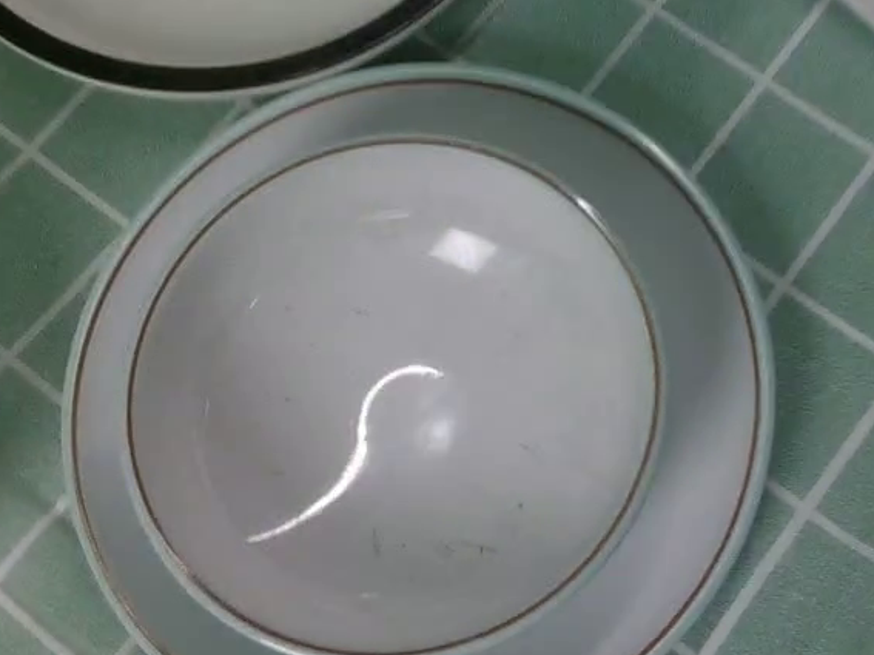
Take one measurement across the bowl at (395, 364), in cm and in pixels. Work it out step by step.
True size ≈ 12.6 cm
Opposite edges: (131, 443), (657, 364)
Apparent size = √((657 - 131)² + (443 - 364)²) = 532 px
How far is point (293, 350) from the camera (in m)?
0.368
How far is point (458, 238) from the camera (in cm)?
37.9
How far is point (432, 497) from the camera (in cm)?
35.3
